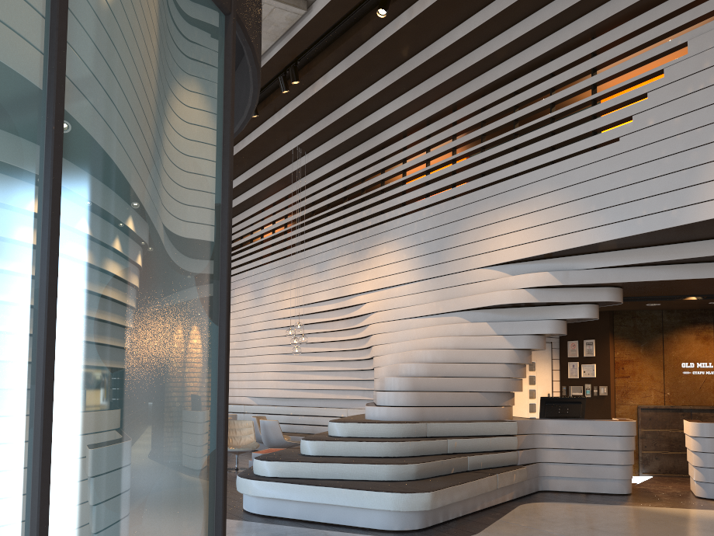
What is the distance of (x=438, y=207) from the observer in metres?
9.94

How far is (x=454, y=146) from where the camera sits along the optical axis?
9.87 m

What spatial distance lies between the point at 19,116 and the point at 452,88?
8.86m

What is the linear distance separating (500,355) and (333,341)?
15.7ft

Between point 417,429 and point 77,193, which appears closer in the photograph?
point 77,193

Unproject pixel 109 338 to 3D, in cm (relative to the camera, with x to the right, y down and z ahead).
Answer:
(-55, 16, 151)

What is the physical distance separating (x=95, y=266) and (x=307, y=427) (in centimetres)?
1224

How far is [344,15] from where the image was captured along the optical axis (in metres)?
9.22

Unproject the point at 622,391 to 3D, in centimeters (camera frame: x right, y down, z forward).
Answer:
(409, 191, 1054)

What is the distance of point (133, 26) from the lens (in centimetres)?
168

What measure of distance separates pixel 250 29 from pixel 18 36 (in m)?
1.05

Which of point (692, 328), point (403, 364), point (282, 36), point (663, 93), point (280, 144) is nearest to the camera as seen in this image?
point (663, 93)

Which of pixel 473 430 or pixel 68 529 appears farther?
pixel 473 430

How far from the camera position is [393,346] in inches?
403

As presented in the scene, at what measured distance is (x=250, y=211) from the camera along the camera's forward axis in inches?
625

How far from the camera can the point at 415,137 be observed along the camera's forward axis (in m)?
10.7

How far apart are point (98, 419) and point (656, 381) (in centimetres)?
1046

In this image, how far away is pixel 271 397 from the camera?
46.2 ft

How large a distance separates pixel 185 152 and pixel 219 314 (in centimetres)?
45

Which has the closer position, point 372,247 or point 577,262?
point 577,262

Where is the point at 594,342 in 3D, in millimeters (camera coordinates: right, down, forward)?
(3754, 1191, 10879)

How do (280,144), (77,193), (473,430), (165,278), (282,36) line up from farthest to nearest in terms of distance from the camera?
1. (280,144)
2. (282,36)
3. (473,430)
4. (165,278)
5. (77,193)

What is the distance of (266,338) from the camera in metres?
14.4
